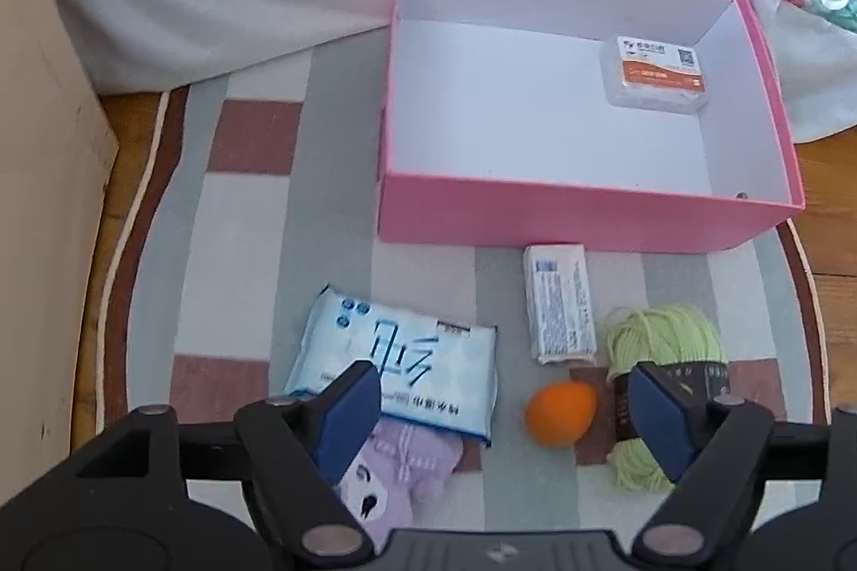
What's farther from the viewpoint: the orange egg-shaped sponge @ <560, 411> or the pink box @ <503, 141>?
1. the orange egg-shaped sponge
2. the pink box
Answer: 2
